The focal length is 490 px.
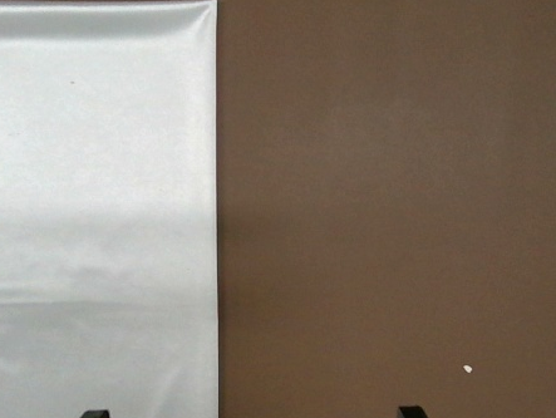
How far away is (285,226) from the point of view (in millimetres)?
547

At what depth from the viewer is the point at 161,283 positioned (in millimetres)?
553

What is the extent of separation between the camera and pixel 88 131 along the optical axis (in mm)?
545

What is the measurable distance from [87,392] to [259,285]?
0.241 metres

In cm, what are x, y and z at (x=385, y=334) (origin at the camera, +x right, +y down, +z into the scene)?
(12.5, 14.5, 55.1)

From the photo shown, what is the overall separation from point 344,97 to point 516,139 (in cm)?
19.6

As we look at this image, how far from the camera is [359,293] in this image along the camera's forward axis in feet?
1.800

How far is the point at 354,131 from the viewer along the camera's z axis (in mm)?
539

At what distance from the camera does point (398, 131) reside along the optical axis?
21.17 inches

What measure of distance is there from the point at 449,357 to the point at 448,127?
0.861 feet

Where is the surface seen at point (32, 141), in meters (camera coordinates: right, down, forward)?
(-0.273, -0.075, 0.547)

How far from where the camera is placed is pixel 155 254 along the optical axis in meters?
0.552

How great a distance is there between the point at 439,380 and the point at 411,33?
39.4 centimetres

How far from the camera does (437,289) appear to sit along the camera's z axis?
21.50 inches

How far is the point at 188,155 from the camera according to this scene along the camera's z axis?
545 millimetres

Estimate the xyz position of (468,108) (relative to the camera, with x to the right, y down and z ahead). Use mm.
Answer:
(210, -110, 534)

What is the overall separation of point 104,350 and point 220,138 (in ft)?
0.917

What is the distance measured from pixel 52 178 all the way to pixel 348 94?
1.122ft
